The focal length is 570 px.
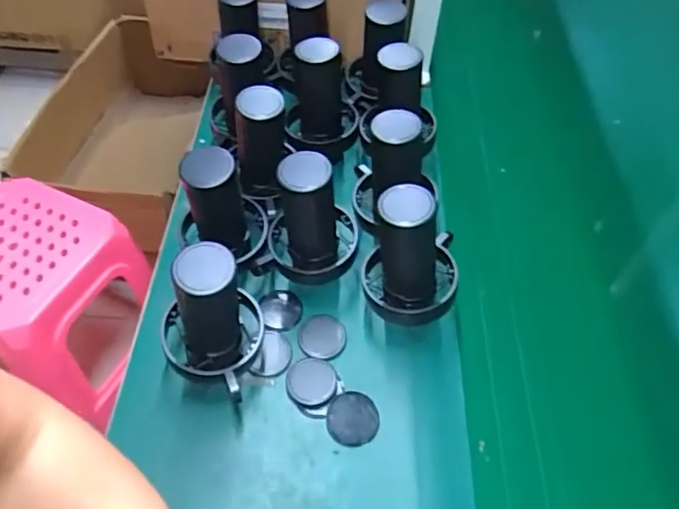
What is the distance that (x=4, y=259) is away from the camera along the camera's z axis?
39.41 inches

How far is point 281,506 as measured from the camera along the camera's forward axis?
529 mm

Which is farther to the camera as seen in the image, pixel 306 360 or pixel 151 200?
pixel 151 200

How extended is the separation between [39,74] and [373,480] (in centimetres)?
204.3

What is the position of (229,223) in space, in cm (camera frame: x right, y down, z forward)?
(-11.5, -3.2, 59.2)

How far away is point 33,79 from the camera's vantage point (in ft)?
6.587

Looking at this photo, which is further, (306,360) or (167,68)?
(167,68)

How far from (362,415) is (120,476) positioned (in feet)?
0.926

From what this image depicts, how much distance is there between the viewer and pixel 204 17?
2.754ft

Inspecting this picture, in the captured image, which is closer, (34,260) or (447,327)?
(447,327)

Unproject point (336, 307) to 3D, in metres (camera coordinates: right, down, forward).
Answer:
(-0.004, 0.060, 0.654)

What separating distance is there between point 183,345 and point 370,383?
19.6cm

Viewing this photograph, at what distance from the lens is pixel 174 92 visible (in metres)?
1.680

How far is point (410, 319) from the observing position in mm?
594

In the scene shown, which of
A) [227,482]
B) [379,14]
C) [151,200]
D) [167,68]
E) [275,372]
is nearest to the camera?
[227,482]

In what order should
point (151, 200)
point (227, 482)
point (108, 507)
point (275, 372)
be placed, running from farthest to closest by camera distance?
point (151, 200)
point (275, 372)
point (227, 482)
point (108, 507)

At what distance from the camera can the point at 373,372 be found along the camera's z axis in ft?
2.036

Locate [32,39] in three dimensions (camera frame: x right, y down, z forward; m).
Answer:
(-1.099, -0.768, 1.963)

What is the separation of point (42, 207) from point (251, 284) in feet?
2.097

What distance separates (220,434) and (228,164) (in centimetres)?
26.3

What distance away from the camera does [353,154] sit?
2.615 ft

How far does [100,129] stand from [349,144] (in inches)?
50.11

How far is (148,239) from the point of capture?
1.288m
